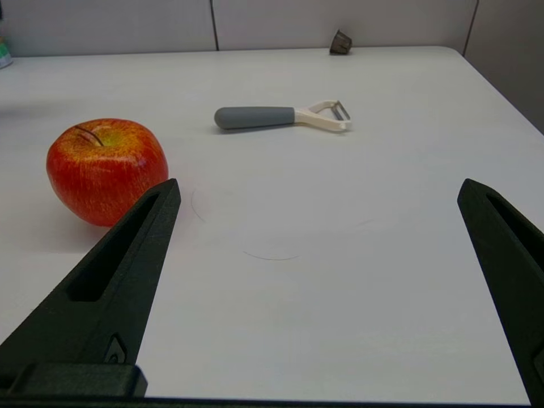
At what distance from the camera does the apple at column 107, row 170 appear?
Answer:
around 27.0 centimetres
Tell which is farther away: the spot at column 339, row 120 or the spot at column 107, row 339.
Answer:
the spot at column 339, row 120
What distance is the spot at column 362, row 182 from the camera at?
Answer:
around 35.0 centimetres
